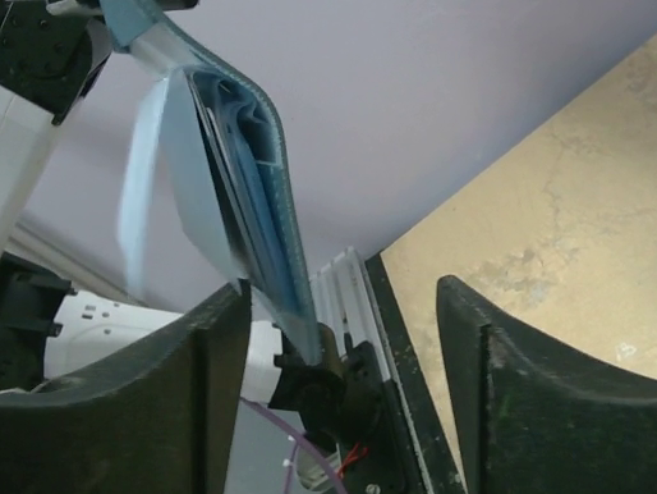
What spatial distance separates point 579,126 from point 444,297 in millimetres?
576

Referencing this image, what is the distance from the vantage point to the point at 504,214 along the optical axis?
60.7 centimetres

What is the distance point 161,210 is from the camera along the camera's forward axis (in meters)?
0.712

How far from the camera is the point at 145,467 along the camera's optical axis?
7.2 cm

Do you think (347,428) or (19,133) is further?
(347,428)

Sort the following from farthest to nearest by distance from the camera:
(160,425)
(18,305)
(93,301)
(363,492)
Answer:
(363,492) → (93,301) → (18,305) → (160,425)

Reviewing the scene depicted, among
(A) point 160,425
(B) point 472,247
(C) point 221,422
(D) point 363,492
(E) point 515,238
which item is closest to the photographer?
(A) point 160,425

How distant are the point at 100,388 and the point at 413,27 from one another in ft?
2.056

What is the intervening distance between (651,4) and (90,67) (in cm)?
67.2

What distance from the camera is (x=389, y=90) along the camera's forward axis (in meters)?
0.649

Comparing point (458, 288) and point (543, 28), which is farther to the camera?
point (543, 28)

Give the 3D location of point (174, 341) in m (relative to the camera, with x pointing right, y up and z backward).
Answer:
(-0.029, -0.018, -0.096)

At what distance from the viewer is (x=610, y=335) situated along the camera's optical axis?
42.7 cm

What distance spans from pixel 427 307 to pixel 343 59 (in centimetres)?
32.5

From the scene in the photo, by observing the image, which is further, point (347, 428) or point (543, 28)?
point (543, 28)

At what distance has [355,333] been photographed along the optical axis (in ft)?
2.199

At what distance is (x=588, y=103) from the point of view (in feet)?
2.031

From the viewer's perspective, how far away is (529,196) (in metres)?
0.594

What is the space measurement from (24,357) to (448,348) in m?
0.380

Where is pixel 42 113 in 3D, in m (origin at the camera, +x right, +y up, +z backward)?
(-0.175, 0.082, -0.308)

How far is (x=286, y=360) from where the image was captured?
1.517ft

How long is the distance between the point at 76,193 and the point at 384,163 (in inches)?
16.74

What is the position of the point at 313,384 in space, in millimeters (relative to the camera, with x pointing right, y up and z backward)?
(-13, -128, -474)
